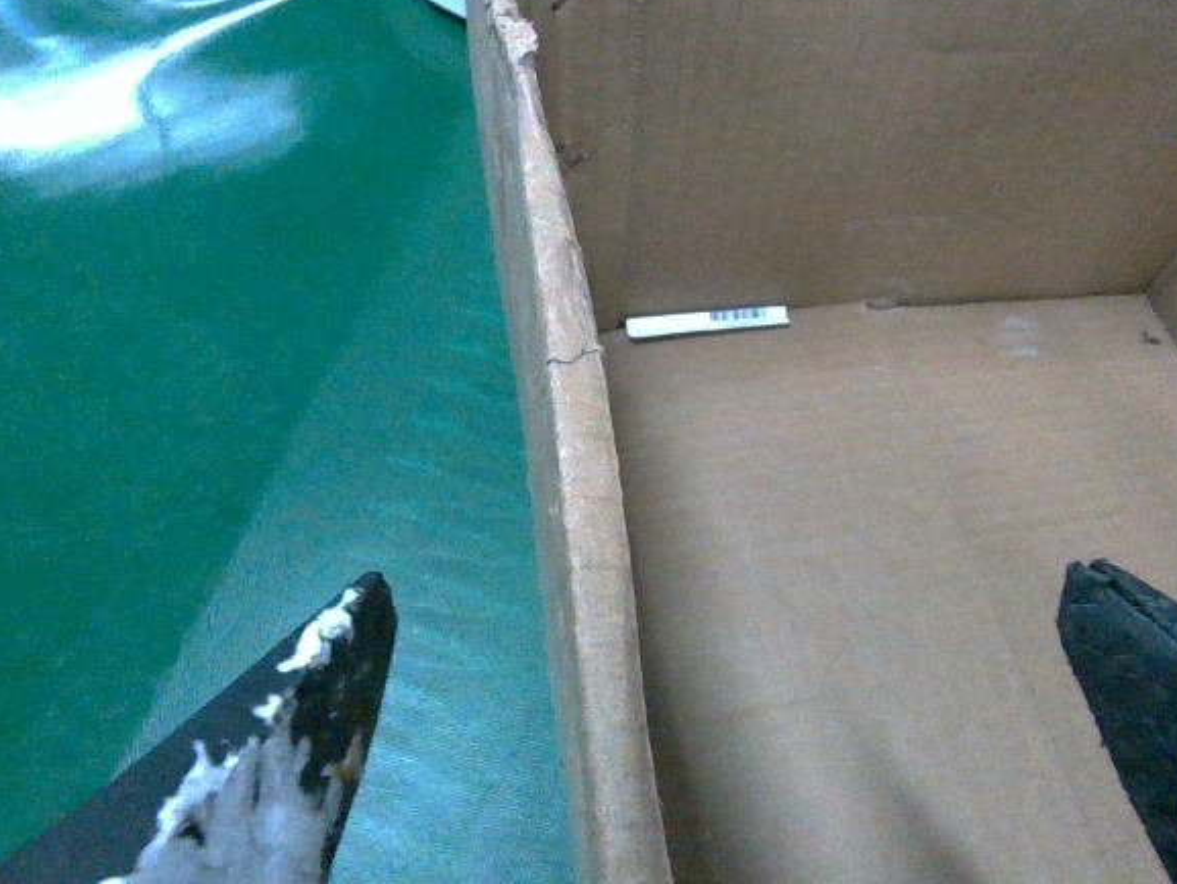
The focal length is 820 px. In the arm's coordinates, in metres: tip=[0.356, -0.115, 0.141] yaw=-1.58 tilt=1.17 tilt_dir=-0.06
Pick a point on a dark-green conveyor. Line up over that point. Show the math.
Dark-green conveyor: at (241, 417)
Where the gripper would land: (638, 854)
Offset right in the image: about -0.159 m
Offset up in the image: about 0.156 m
Image right, in the arm's axes = (cos(yaw), sin(yaw)) = (cos(-1.58), sin(-1.58)) = (-0.009, -1.000)
Image up, in the arm's axes = (-sin(yaw), cos(yaw)) = (1.000, -0.009)
Move = offset right * image right + offset up * image up = -0.159 * (-0.009, -1.000) + 0.156 * (1.000, -0.009) = (0.157, 0.158) m
Goal = tip + move = (0.356, -0.115) + (0.157, 0.158) = (0.513, 0.043) m
Length of the move = sqrt(0.157^2 + 0.158^2) = 0.223 m
Lined up before moving (within 0.02 m)? 0.223 >= 0.02, so no
